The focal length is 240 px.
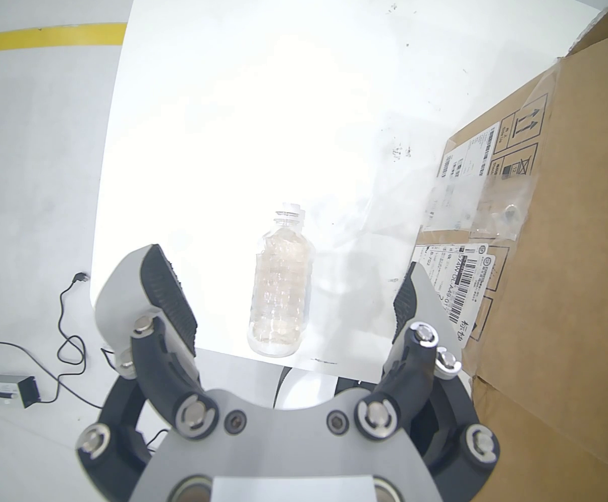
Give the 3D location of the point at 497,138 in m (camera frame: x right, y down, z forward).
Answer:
(0.172, -0.100, 0.214)

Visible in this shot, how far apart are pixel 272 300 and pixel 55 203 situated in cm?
124.5

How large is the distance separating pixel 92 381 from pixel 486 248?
1.444 metres

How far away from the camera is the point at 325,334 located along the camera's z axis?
33.6 cm

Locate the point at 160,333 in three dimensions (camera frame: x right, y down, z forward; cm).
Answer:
(-4.6, 2.6, 7.3)

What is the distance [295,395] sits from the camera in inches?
15.91

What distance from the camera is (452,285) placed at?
0.230 m

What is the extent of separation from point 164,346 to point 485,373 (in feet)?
0.665

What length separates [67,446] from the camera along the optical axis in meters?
0.982

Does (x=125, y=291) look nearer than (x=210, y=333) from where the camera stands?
Yes

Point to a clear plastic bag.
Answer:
(480, 206)

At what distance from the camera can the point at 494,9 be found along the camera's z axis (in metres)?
0.299

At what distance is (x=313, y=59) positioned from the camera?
0.309 metres

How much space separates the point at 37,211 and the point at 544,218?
1516 millimetres

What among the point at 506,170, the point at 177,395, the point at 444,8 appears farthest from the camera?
the point at 444,8

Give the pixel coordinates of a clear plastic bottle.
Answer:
[280,290]

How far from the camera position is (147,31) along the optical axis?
0.305 m

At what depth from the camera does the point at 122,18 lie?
2.833 feet

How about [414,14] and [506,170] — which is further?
[414,14]
